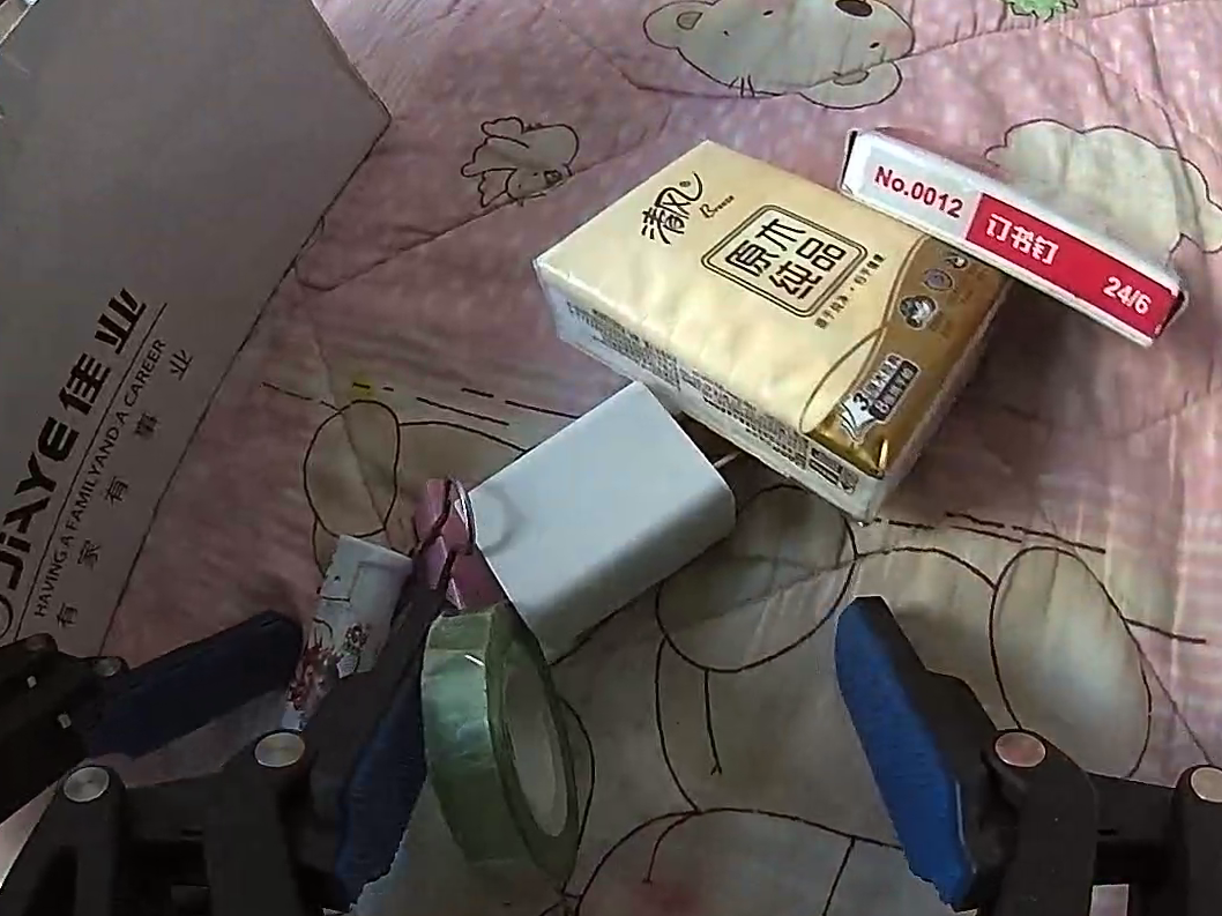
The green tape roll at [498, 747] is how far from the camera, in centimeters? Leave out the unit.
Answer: 8.8
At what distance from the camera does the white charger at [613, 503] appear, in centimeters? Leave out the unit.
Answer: 12.1
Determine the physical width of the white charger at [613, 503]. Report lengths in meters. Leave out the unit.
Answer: 0.042
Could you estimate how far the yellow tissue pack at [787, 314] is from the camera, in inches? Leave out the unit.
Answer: 4.5
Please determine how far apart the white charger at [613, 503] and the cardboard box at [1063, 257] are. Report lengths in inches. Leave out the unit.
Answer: 3.5
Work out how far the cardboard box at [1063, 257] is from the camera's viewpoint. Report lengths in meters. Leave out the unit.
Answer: 0.104
